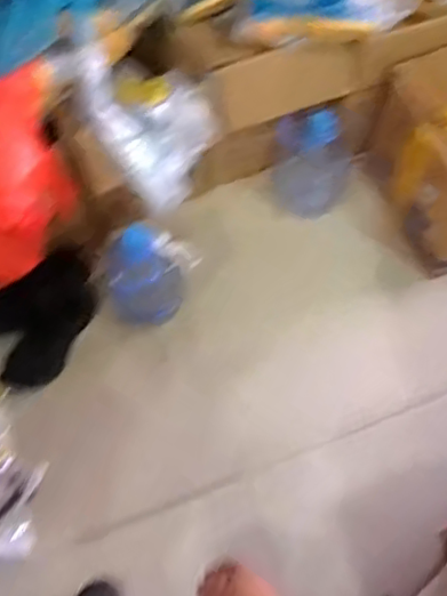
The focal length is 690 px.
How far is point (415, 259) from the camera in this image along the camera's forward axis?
1.510 meters

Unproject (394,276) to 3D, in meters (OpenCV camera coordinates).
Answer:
(0.367, -0.051, 1.503)

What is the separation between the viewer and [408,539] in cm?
139.3

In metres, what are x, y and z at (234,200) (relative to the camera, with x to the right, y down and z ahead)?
(0.027, -0.236, 1.620)

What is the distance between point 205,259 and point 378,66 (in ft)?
1.825

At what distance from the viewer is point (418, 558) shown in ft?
4.554

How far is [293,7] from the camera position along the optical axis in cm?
120.0

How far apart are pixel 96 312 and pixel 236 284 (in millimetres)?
316

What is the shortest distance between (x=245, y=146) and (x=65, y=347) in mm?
612

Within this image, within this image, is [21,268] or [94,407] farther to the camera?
[94,407]

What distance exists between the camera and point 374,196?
63.02 inches

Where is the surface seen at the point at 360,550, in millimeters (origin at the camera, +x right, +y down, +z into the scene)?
(255, 467, 1374)

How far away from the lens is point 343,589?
52.74 inches

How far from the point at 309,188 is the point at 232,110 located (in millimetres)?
330

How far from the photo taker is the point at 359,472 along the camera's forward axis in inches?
55.38

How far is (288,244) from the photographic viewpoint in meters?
1.560

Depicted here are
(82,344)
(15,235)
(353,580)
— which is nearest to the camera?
(15,235)

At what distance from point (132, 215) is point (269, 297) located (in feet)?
1.135

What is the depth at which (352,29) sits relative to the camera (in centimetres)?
122.9

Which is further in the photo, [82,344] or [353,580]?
[82,344]

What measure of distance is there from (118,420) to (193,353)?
0.688ft

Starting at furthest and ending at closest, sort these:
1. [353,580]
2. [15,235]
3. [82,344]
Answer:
[82,344]
[353,580]
[15,235]

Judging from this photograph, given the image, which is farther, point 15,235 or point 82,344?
point 82,344
